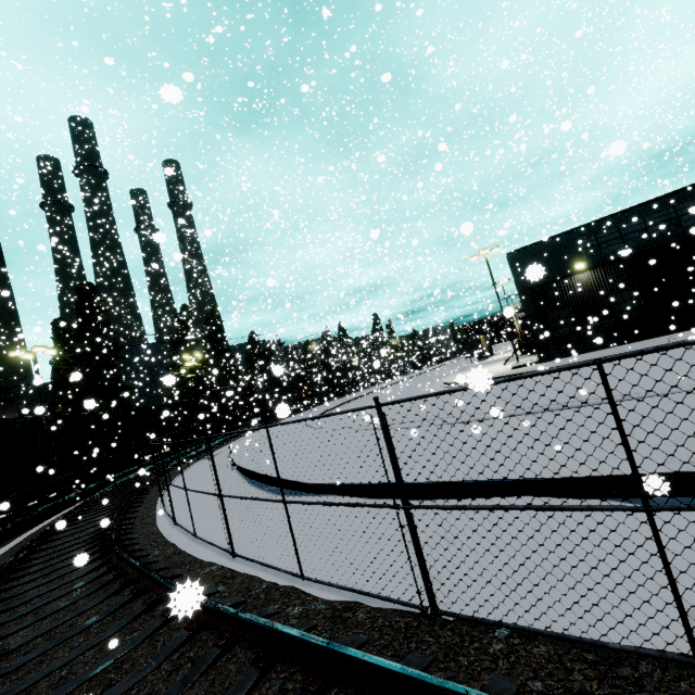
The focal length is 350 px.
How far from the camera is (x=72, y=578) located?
6645 mm

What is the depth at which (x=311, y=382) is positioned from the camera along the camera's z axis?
151 ft

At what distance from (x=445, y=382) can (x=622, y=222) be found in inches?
620

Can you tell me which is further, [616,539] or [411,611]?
[616,539]

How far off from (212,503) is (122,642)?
245 inches

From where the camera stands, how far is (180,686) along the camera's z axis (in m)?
3.16

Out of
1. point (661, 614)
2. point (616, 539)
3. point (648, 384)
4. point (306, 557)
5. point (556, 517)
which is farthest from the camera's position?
point (648, 384)

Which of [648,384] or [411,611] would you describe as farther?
[648,384]

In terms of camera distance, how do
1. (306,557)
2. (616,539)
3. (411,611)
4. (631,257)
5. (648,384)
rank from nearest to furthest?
(411,611) → (616,539) → (306,557) → (648,384) → (631,257)

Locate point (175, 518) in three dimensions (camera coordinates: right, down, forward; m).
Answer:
(-4.40, 4.37, 8.88)

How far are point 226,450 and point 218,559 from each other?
21.9m

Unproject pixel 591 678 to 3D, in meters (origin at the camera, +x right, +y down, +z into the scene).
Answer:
(1.64, 2.22, 2.34)

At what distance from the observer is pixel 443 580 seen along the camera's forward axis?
387 centimetres

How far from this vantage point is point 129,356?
4272 centimetres

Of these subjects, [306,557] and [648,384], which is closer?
[306,557]

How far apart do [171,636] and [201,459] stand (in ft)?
67.0

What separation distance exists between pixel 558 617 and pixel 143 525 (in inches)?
406

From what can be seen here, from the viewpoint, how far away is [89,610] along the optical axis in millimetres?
5176

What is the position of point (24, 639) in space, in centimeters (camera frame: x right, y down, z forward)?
(-446, 402, 480)

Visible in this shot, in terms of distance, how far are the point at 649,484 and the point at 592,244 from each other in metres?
24.9

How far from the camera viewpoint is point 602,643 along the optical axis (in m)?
2.56

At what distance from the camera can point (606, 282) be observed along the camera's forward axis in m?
21.7

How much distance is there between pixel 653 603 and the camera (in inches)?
113
